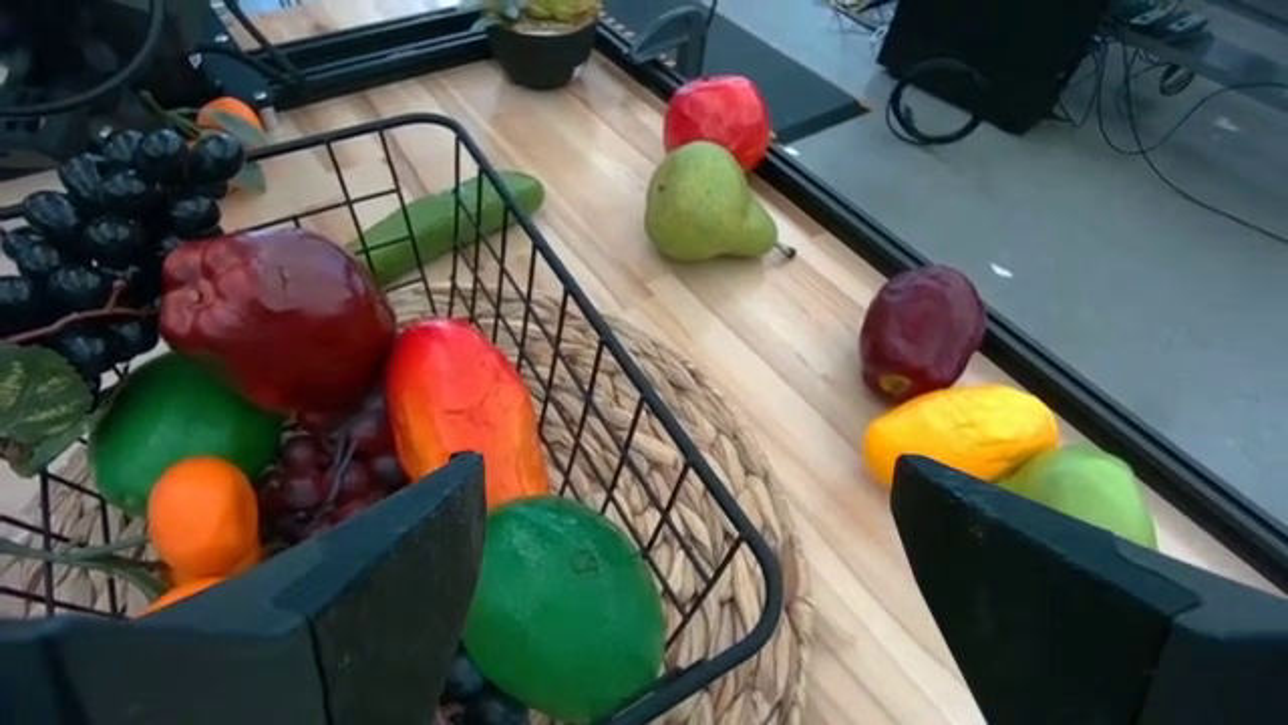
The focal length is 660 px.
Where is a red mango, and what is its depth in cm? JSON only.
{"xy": [457, 401], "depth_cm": 26.8}
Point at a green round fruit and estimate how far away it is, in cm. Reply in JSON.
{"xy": [566, 627], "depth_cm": 20.9}
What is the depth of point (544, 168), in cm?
52.3
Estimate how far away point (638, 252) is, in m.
0.468
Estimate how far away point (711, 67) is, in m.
2.306
